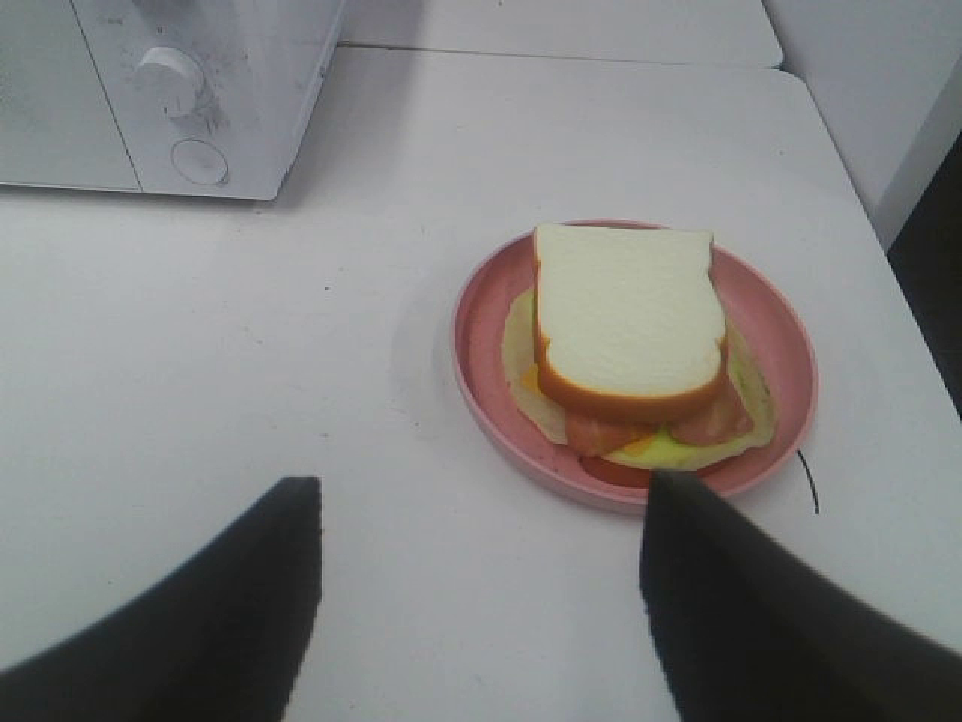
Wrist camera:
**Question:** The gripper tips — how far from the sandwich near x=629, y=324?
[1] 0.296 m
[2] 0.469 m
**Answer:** 1

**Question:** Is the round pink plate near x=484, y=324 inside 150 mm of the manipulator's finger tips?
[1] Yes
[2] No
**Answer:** 2

